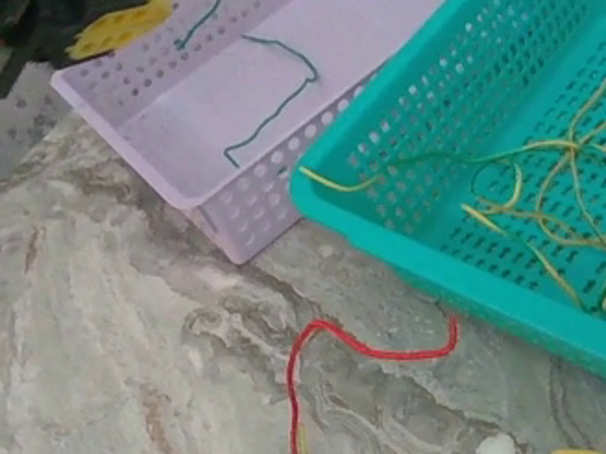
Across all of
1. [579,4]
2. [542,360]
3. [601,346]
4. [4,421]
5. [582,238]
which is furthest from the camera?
[579,4]

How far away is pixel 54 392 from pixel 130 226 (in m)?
0.148

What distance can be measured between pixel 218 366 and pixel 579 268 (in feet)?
0.751

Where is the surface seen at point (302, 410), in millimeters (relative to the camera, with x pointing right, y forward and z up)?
(-1, 431, -109)

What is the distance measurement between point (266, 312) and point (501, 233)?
0.160 m

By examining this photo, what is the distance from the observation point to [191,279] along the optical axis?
524mm

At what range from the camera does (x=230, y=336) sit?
1.577ft

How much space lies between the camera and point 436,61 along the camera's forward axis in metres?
0.454

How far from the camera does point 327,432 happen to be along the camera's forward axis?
0.417m

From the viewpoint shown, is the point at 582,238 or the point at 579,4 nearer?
the point at 582,238

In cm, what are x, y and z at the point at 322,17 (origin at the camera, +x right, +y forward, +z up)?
(1.8, 68.0, 19.8)

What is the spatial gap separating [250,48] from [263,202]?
0.248 meters

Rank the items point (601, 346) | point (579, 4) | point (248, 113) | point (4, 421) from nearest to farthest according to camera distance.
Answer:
point (601, 346) → point (4, 421) → point (579, 4) → point (248, 113)

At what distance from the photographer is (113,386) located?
0.484 meters

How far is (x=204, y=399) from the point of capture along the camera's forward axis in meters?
0.456

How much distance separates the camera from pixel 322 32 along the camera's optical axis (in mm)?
665

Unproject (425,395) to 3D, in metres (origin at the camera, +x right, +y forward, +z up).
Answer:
(0.069, 0.413, -0.096)

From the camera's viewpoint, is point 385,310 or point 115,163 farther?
point 115,163

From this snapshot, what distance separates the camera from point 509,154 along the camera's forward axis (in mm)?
472

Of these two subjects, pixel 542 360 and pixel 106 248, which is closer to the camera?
pixel 542 360

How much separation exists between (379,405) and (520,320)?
0.443 feet

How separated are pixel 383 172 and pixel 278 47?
0.273 meters

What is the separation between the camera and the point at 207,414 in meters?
0.448
